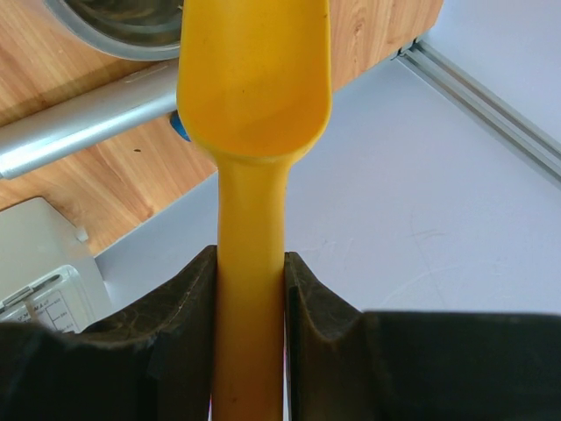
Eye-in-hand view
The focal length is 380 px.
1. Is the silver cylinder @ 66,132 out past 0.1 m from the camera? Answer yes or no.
yes
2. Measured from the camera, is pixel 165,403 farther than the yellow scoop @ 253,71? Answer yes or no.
no
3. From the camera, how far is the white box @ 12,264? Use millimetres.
271 mm
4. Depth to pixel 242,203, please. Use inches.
4.8 in
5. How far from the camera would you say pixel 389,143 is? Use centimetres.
53.9 cm
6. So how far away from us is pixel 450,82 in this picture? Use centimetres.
55.7 cm
